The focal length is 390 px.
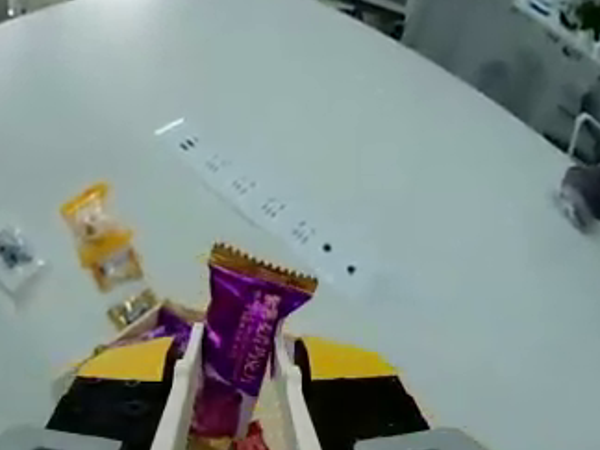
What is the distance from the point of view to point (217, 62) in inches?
22.13

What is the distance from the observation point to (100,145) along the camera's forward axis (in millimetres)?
398

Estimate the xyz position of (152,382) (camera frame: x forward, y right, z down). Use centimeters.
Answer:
(8.0, -3.1, 3.7)

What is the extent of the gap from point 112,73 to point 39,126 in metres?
0.147

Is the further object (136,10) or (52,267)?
(136,10)

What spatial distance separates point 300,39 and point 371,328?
0.553 meters

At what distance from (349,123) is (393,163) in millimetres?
90

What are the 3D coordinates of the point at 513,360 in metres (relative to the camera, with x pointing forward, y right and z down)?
(0.374, 0.241, 0.158)

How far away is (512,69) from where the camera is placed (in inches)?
33.63

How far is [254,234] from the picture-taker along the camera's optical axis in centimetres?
38.8

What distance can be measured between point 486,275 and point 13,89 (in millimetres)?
662

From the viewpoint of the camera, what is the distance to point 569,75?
833 millimetres

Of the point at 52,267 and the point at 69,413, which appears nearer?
the point at 69,413

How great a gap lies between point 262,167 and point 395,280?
0.196m

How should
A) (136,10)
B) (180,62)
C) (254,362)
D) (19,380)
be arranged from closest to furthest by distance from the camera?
1. (254,362)
2. (19,380)
3. (180,62)
4. (136,10)

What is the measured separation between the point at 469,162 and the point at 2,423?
0.660 metres

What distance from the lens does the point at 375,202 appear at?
1.515ft

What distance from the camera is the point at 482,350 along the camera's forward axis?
37.3 centimetres

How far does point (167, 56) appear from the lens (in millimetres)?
539

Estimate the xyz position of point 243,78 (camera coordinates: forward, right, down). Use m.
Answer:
(0.552, -0.082, -0.218)

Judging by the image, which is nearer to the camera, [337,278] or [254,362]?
[254,362]

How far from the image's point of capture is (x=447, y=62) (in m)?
0.871

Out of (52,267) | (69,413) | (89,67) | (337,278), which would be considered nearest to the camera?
(69,413)
